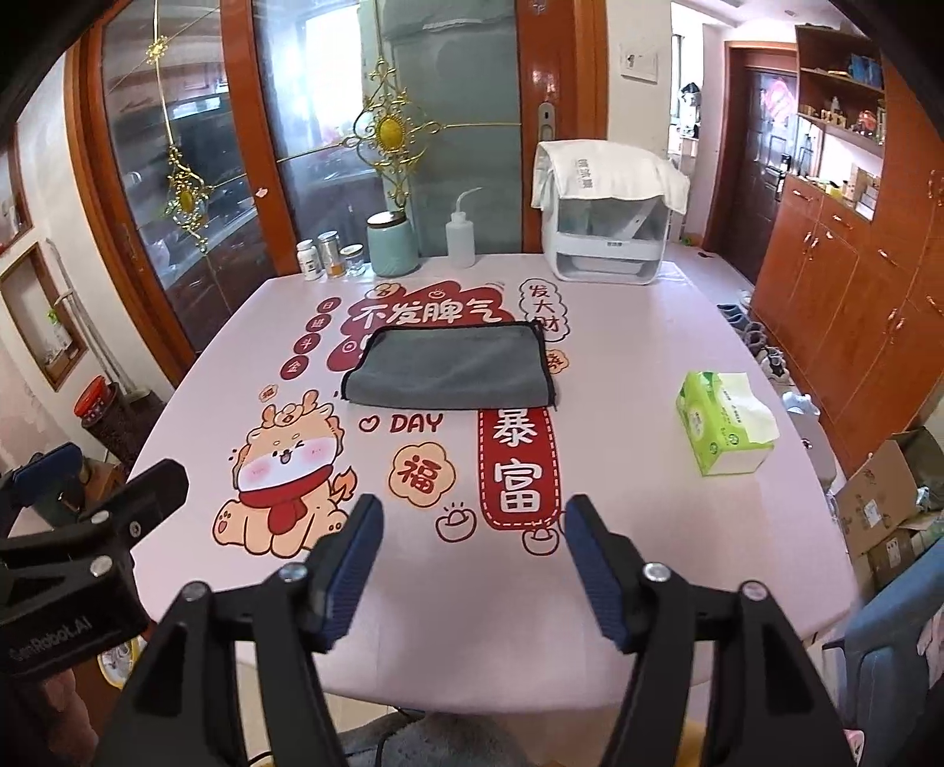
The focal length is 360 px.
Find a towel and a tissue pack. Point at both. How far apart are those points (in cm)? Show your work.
Towel: pixel (455, 366), depth ~ 53.6 cm
Tissue pack: pixel (723, 422), depth ~ 36.2 cm
Gap across the image ~ 34.1 cm
Depth gap = 53.6 - 36.2 = 17.4 cm
Distance = sqrt(gap across the image**2 + depth gap**2) = sqrt(34.1**2 + 17.4**2) = 38.3 cm
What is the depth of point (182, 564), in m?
0.332
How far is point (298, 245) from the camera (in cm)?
76.3
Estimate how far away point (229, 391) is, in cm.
55.8
